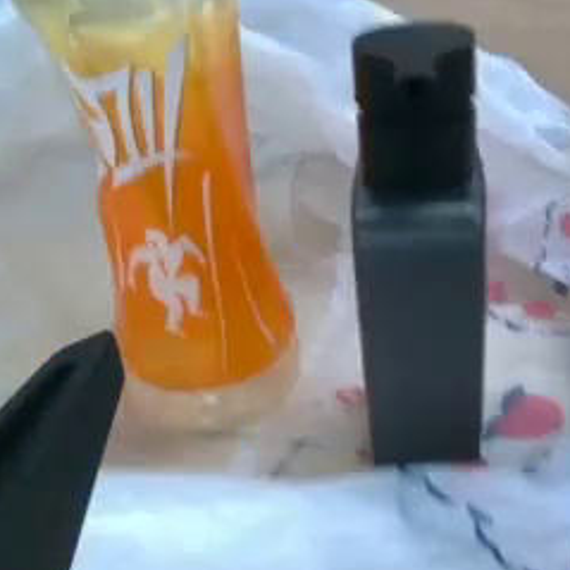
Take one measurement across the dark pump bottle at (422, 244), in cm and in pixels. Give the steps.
Physical span ≈ 3.4 cm
Opposite edges: (354, 244), (485, 244)
Span in the image = 485 − 354 = 131 px
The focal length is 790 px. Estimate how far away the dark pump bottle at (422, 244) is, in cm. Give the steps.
Distance from the camera = focal length × physical span ÷ span in the image = 790 × 3.4 ÷ 131 = 20.5 cm
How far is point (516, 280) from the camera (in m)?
0.332
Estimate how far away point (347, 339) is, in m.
0.324
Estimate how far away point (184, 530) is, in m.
0.203
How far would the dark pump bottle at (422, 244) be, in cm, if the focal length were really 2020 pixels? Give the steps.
Distance from the camera = focal length × physical span ÷ span in the image = 2020 × 3.4 ÷ 131 = 52.4 cm
